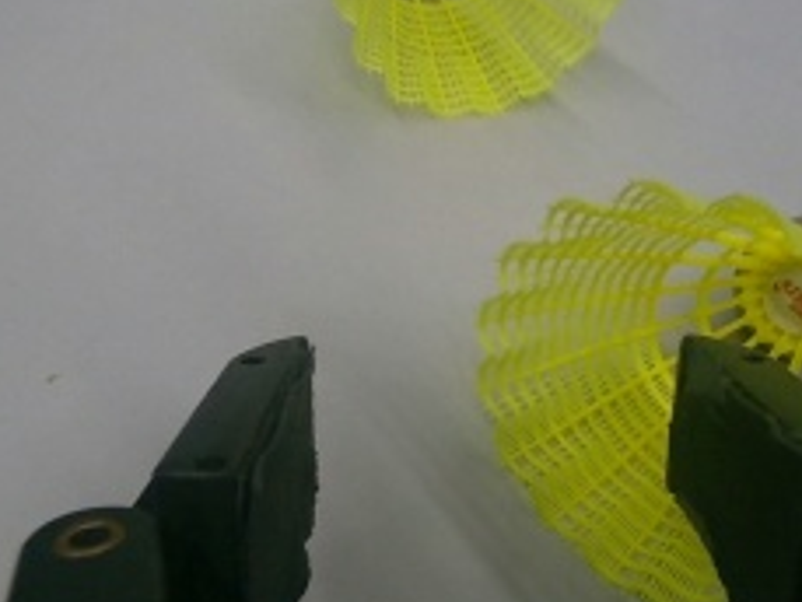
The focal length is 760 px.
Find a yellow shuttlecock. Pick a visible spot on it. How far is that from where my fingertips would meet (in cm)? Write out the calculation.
Where the fingertips would meet: pixel (489, 387), depth ≈ 11.2 cm
Yellow shuttlecock: pixel (474, 1), depth ≈ 18.1 cm
Forward = object depth - fingertip depth = 18.1 - 11.2 = 6.9 cm
Right of the fingertips ≈ 0.2 cm
Down from the fingertips ≈ -8.8 cm
Straight-line distance = √(forward² + right² + down²) = √(6.9² + 0.2² + (-8.8)²) = 11.2 cm
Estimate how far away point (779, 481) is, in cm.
7.0
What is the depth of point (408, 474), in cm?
12.3
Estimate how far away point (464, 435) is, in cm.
12.8
